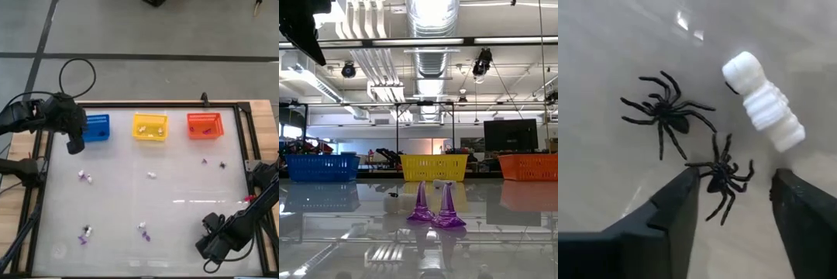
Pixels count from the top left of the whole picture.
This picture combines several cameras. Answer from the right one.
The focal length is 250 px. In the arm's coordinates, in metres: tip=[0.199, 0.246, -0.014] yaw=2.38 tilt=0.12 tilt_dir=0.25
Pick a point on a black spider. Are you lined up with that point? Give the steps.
Black spider: pixel (724, 177)
Where the gripper would land: (740, 180)
Gap right in the picture ≈ -0.007 m
Gap up in the picture ≈ 0.009 m
Picture right, in the arm's axes = (cos(yaw), sin(yaw)) = (cos(2.38), sin(2.38)) = (-0.724, 0.690)
Picture up, in the arm's axes = (-sin(yaw), cos(yaw)) = (-0.690, -0.724)
Move = gap right * picture right + gap up * picture up = -0.007 * (-0.724, 0.690) + 0.009 * (-0.690, -0.724) = (-0.001, -0.011) m
New position = tip + move = (0.199, 0.246) + (-0.001, -0.011) = (0.198, 0.235) m
Length of the move = sqrt((-0.001)^2 + (-0.011)^2) = 0.011 m
Lined up (within 0.02 m)? 0.011 < 0.02, so yes
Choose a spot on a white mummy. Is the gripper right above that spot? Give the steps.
White mummy: pixel (763, 101)
Where the gripper would land: (740, 180)
Gap right in the picture ≈ 0.005 m
Gap up in the picture ≈ 0.039 m
Picture right, in the arm's axes = (cos(yaw), sin(yaw)) = (cos(2.38), sin(2.38)) = (-0.724, 0.690)
Picture up, in the arm's axes = (-sin(yaw), cos(yaw)) = (-0.690, -0.724)
Move = gap right * picture right + gap up * picture up = 0.005 * (-0.724, 0.690) + 0.039 * (-0.690, -0.724) = (-0.031, -0.025) m
New position = tip + move = (0.199, 0.246) + (-0.031, -0.025) = (0.168, 0.221) m
Length of the move = sqrt((-0.031)^2 + (-0.025)^2) = 0.040 m
Lined up (within 0.02 m)? 0.040 >= 0.02, so no
